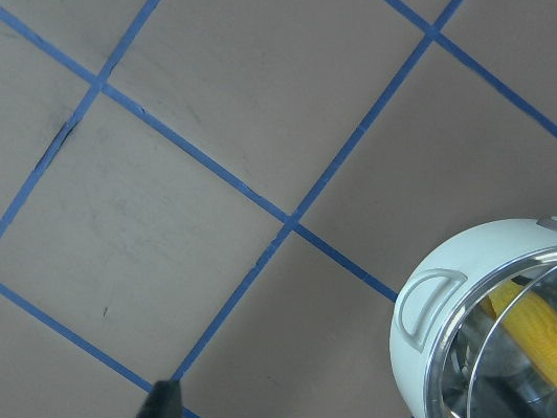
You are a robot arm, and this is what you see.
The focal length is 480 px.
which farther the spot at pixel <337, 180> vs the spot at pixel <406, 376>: The spot at pixel <337, 180>
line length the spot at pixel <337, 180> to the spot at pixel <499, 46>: 21 centimeters
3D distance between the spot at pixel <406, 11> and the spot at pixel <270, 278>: 30 centimeters
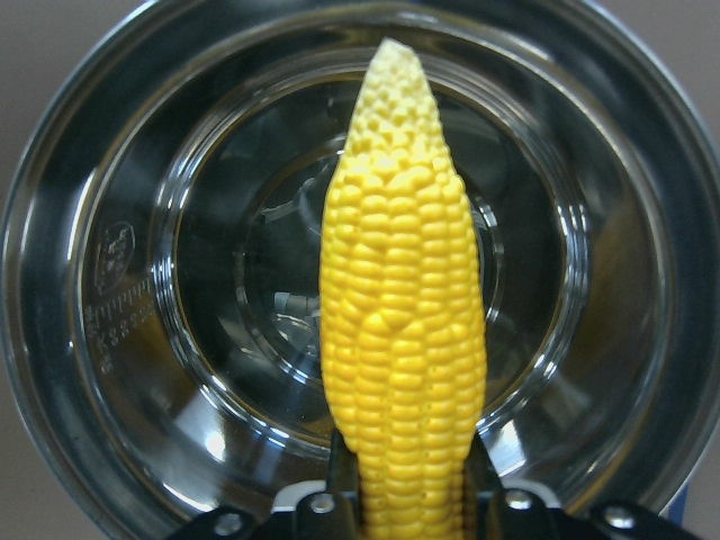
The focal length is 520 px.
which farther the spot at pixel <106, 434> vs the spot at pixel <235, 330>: The spot at pixel <235, 330>
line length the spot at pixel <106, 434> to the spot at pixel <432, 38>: 18 centimeters
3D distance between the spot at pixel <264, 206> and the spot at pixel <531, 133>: 12 centimeters
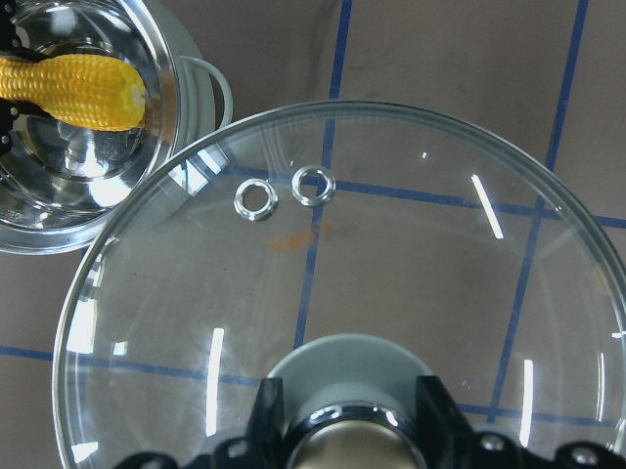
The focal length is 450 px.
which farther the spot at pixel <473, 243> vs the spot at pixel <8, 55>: The spot at pixel <473, 243>
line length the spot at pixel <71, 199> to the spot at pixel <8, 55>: 14 centimeters
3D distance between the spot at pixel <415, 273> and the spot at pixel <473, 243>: 7 centimeters
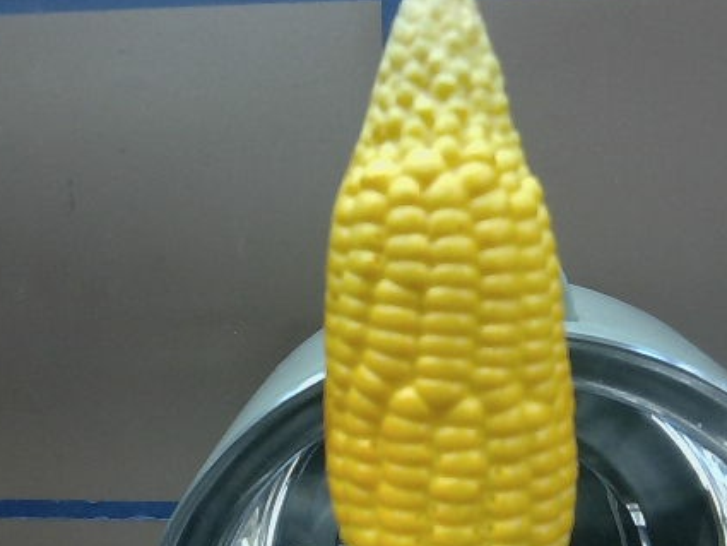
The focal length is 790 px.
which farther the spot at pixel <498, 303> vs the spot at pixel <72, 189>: The spot at pixel <72, 189>
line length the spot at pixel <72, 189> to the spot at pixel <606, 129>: 24 centimeters
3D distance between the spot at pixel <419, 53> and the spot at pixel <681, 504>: 24 centimeters
